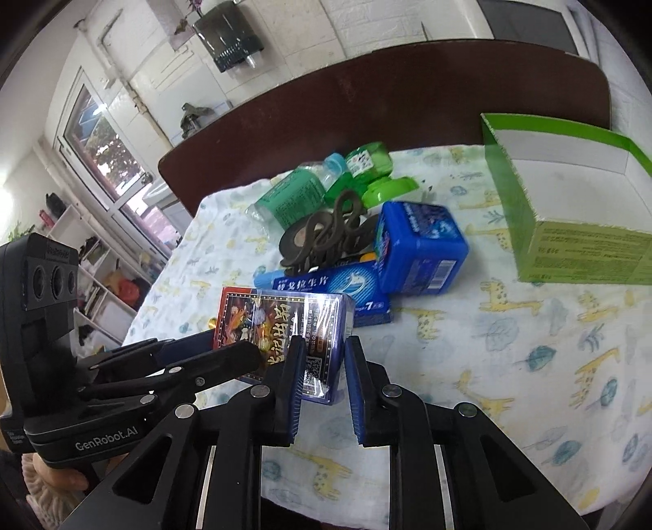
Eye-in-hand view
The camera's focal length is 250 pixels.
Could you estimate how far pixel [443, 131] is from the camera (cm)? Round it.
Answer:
26cm.
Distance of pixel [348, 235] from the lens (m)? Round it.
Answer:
0.21m.
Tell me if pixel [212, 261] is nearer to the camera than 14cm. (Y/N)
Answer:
N.
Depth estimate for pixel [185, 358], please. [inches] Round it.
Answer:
5in.
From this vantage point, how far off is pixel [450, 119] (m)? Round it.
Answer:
0.24m.
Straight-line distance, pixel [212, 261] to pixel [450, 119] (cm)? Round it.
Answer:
39cm.
